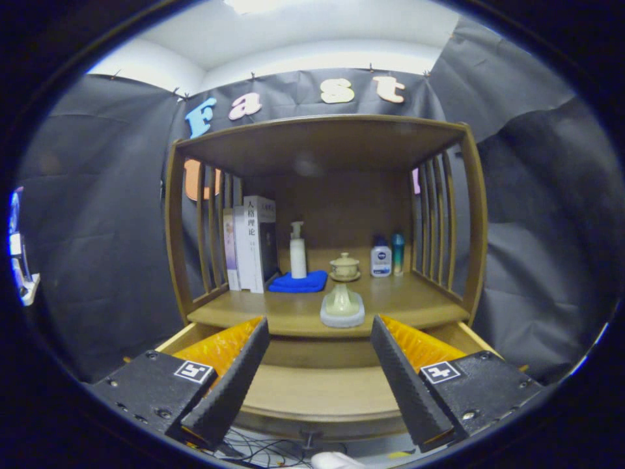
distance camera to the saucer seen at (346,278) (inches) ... 22.1
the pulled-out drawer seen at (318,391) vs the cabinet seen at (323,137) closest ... pulled-out drawer
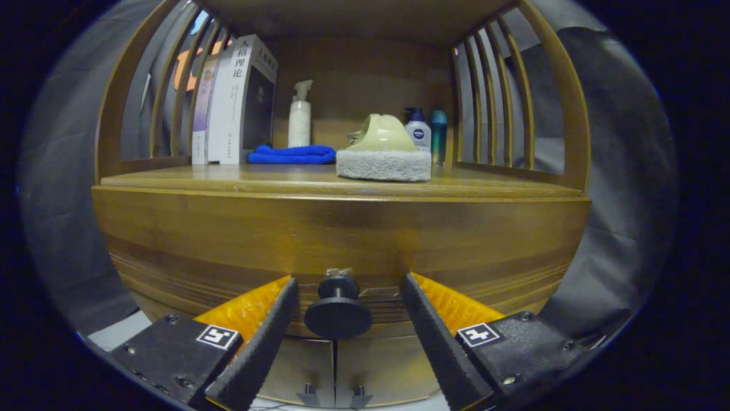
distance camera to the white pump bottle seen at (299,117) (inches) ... 15.6
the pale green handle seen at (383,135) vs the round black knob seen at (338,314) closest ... round black knob
